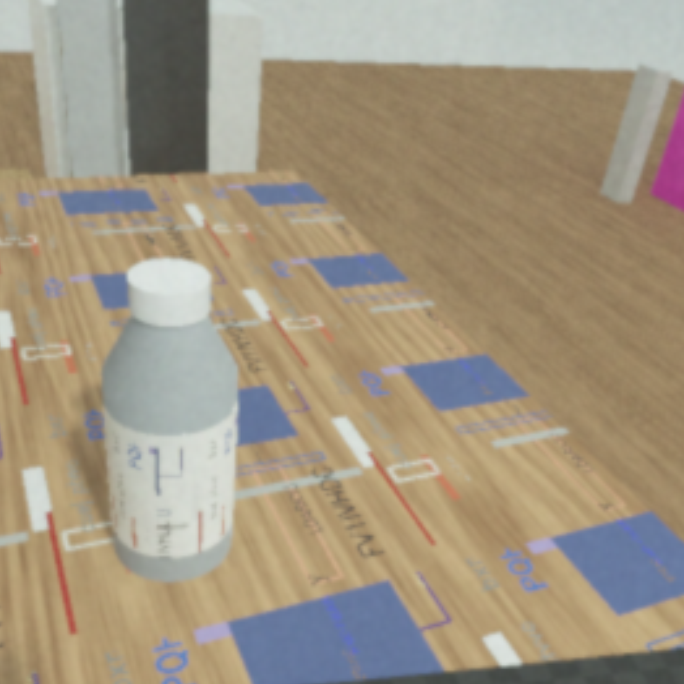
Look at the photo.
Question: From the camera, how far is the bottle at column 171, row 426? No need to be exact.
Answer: 12 inches.

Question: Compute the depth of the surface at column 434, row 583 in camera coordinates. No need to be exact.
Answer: 14 inches.

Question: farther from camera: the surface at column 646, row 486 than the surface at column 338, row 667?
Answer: Yep.

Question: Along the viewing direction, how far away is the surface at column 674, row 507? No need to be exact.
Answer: 62 inches.

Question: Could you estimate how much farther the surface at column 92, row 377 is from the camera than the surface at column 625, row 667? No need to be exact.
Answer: 6 inches.

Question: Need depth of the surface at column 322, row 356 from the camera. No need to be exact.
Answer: 21 inches.

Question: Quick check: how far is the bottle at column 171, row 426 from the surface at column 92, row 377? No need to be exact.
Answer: 8 inches.

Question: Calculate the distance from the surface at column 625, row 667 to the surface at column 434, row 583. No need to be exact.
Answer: 3 inches.

